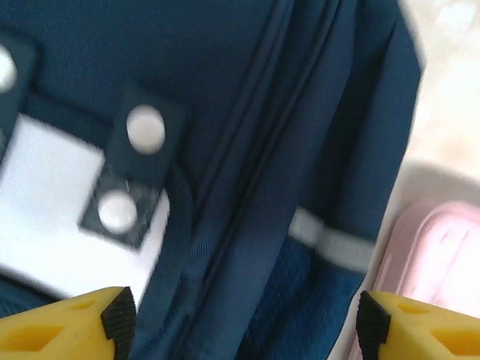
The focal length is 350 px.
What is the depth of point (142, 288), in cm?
13.5
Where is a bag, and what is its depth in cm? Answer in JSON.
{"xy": [181, 105], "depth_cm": 12.9}
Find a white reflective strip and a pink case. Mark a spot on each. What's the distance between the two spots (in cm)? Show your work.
White reflective strip: pixel (24, 234), depth: about 13.1 cm
Pink case: pixel (457, 256), depth: about 17.3 cm
Offset across the image: about 19.1 cm
Depth offset = 17.3 - 13.1 = 4.2 cm
Straight-line distance = sqrt(offset across the image^2 + depth offset^2) = sqrt(19.1^2 + 4.2^2) = 19.6 cm
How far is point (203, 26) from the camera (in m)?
0.13
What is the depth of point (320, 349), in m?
0.14
